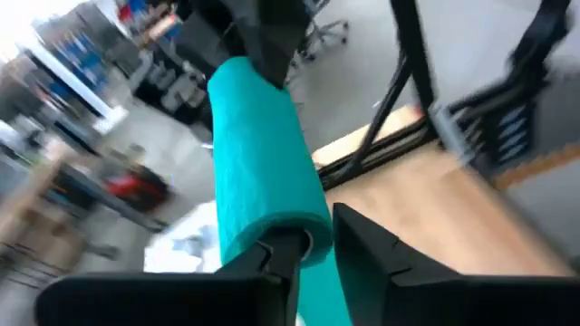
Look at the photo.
1. Calculate the distance from the roll at column 263, row 173 to the surface at column 504, row 107.
A) 0.170 metres B) 0.769 metres C) 1.635 metres D) 0.362 metres
B
2. Please compute the straight-line distance between the surface at column 349, row 276 and the surface at column 362, row 212.
A) 0.620 metres B) 0.374 metres
A
3. What's the distance from my viewpoint to the roll at column 263, row 173?
A) 0.053 metres B) 0.102 metres
B
